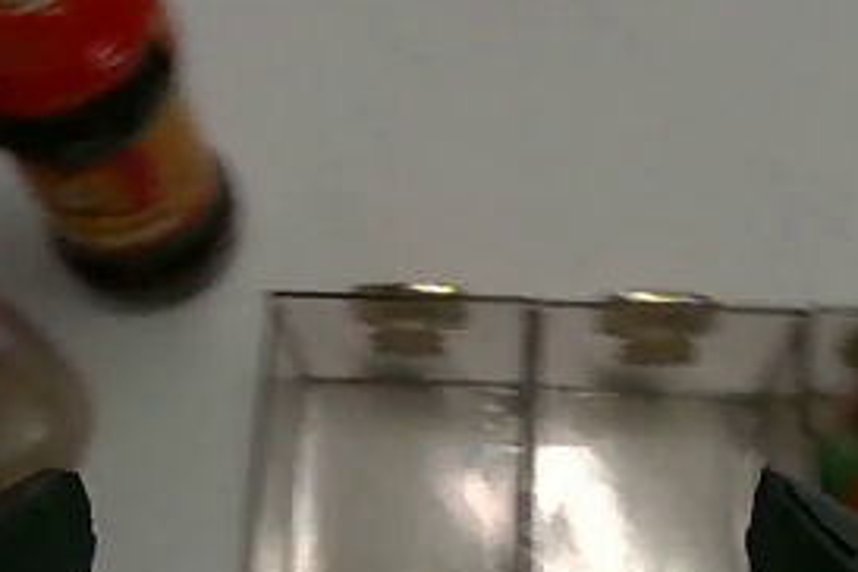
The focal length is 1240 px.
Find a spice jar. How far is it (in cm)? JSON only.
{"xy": [39, 14], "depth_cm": 31.1}
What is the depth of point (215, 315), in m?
0.428
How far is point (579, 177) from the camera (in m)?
0.446
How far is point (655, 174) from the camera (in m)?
0.446
